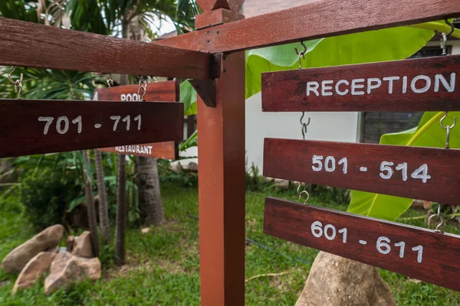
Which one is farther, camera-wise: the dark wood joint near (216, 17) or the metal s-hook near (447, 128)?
the dark wood joint
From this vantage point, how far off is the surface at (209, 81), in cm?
~121.1 centimeters
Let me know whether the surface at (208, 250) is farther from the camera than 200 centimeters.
no
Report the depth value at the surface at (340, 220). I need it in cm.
~108.5 centimeters
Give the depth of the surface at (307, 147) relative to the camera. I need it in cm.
~110.8 centimeters
